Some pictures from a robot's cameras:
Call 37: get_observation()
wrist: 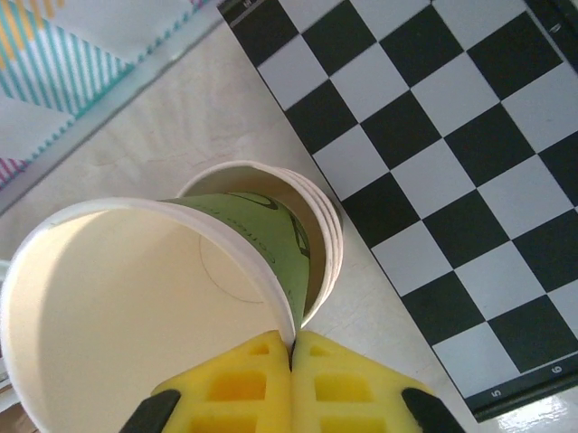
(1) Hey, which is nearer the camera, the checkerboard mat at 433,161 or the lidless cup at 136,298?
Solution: The lidless cup.
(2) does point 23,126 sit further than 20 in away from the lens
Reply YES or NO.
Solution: NO.
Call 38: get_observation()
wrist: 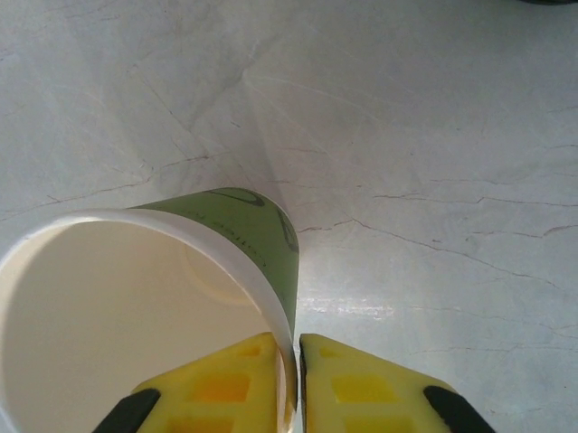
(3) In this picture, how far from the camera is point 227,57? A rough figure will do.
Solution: 7 in.
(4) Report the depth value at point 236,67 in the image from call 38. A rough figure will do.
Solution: 7 in.
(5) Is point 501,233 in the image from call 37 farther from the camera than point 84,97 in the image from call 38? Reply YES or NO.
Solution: YES.
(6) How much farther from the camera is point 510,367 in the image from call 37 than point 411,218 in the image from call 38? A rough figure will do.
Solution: 2 in.
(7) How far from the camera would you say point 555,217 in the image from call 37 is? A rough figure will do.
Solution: 9 in.
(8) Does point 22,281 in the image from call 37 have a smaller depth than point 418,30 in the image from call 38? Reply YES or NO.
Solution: YES.
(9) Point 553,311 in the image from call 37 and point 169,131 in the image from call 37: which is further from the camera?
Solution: Point 169,131 in the image from call 37.
